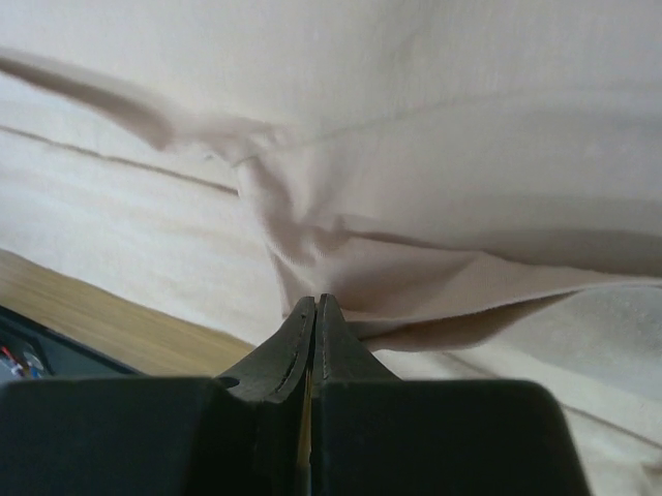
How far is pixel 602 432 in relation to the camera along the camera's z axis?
19.2 centimetres

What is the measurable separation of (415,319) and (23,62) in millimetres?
235

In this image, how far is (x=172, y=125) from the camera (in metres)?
0.189

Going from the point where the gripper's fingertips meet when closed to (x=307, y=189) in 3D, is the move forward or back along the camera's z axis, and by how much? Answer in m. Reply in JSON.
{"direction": "forward", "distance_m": 0.026}

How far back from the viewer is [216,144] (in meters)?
0.182

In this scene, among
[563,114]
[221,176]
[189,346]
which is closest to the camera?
[563,114]

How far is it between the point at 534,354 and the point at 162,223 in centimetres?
20.3

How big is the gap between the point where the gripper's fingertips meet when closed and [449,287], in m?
0.055

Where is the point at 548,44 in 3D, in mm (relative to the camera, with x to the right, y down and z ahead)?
(62, -59, 115)

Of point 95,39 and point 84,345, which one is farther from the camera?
point 84,345

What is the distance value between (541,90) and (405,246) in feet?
0.246

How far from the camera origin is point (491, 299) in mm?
154

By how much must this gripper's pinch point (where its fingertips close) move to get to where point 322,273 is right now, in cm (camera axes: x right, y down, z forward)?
(0.0, -0.9, 3.7)

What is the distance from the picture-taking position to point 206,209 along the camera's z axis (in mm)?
212

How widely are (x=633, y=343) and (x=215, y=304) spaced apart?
0.214 metres

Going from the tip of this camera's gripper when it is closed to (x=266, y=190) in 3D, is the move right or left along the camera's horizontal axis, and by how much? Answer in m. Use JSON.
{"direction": "left", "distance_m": 0.024}

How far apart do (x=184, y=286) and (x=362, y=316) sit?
13.4 cm

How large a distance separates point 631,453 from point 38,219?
1.259 feet

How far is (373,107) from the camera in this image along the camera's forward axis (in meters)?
0.148

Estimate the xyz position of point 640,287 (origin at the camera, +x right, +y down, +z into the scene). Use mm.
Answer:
(106, 13, 139)

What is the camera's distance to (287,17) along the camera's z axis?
0.141 meters

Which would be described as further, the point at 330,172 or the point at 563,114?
the point at 330,172

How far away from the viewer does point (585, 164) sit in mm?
129

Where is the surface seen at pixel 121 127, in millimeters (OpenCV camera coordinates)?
(-102, -59, 195)

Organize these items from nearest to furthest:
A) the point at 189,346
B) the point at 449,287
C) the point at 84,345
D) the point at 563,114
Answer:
the point at 563,114 → the point at 449,287 → the point at 189,346 → the point at 84,345

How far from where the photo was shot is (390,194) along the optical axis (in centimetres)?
16.5

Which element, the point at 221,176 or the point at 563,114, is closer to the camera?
the point at 563,114
